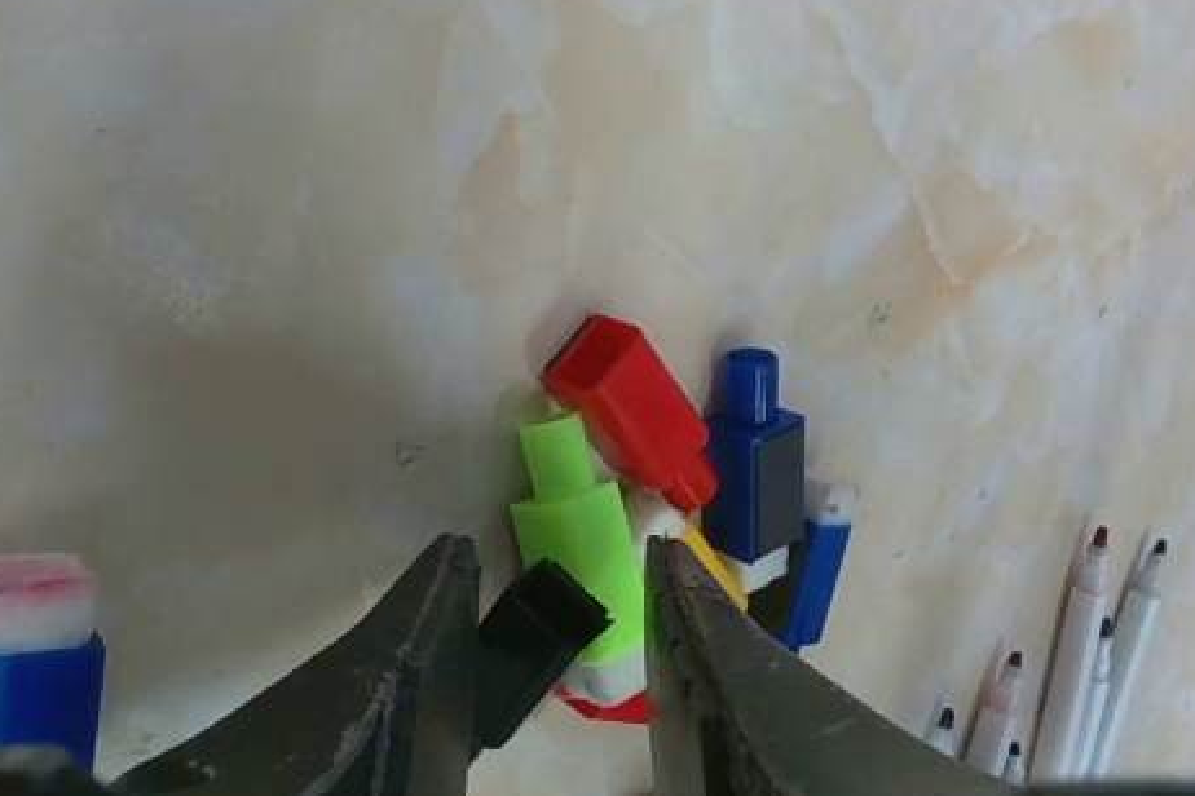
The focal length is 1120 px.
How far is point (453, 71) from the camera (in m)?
0.138
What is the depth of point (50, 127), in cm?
11.2
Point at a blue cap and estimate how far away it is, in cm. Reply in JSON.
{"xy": [748, 363], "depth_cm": 17.7}
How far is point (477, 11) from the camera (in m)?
0.138
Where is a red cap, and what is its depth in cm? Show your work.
Pixel: (606, 376)
Opposite edges: (600, 449), (676, 386)
Span in pixels = √((676 − 600)² + (449 − 386)²) = 99 px
Actual span ≈ 1.4 cm
Distance = focal length × actual span ÷ span in pixels = 1120 × 1.4 ÷ 99 = 15.8 cm
